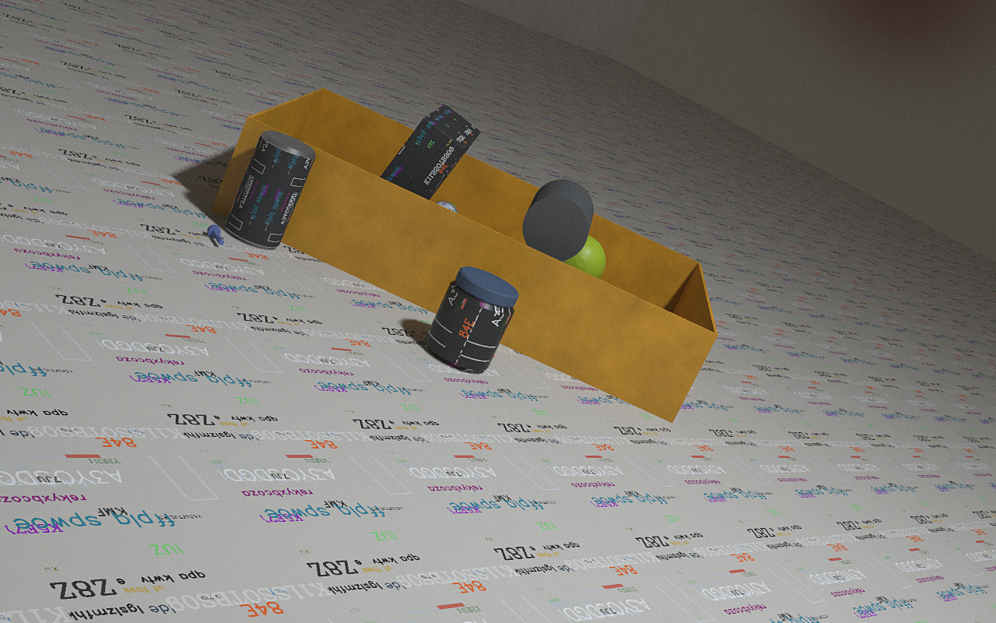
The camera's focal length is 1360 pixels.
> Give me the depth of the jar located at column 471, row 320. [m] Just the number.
1.43
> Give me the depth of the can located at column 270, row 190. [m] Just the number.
1.51
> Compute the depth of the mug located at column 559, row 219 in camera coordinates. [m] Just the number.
1.60
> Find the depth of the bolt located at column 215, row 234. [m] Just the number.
1.49
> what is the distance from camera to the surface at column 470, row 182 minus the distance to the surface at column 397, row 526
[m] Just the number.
0.91
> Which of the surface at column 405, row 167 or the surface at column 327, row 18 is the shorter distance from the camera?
surface at column 405, row 167
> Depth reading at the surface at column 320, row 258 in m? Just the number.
1.60
